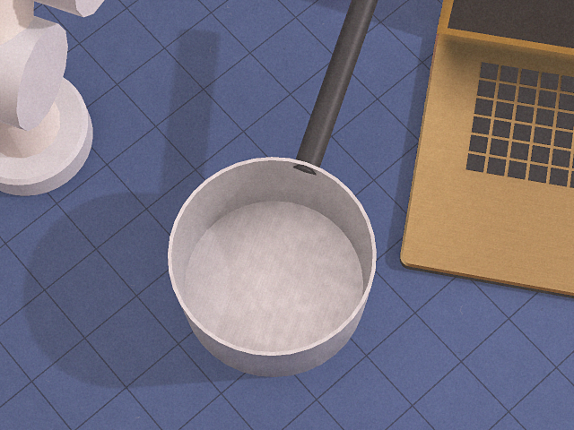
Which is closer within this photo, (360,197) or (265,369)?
(265,369)

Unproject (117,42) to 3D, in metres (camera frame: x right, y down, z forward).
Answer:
(-0.163, -0.166, 1.114)

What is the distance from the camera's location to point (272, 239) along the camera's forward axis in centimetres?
104.1

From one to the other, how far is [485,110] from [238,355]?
1.106ft

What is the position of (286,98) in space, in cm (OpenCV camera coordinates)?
(0.0, -11.0, 109.2)

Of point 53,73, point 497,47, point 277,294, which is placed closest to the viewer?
point 53,73

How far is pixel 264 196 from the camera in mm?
1042

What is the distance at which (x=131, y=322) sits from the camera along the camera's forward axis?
1020 millimetres

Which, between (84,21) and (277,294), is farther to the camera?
(84,21)

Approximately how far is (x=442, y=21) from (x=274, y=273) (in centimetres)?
28.9

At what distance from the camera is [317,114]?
0.975 meters

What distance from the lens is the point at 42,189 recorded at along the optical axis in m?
1.049

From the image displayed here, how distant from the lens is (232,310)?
1.019 metres

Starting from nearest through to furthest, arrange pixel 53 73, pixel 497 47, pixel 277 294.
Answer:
pixel 53 73 < pixel 277 294 < pixel 497 47

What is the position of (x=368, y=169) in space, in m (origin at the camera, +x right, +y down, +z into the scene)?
(0.075, -0.042, 1.067)

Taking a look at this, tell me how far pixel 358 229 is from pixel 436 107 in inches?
6.37

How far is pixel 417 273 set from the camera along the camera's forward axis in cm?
103.3

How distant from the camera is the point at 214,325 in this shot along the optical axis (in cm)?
101.4

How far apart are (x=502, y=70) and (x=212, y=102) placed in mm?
275

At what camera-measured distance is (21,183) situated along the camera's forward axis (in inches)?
40.57

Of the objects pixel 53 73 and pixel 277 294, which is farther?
pixel 277 294

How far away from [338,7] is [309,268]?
0.880 feet
